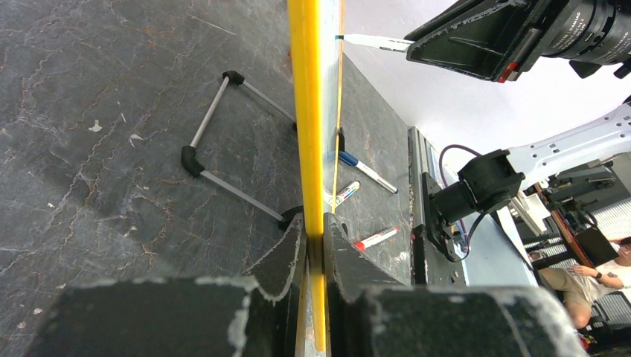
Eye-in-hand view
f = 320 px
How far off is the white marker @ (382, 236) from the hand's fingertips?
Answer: approx. 270 millimetres
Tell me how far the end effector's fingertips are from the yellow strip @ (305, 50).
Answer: approx. 90 millimetres
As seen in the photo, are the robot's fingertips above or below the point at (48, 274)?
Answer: above
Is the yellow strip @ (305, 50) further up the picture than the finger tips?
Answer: yes
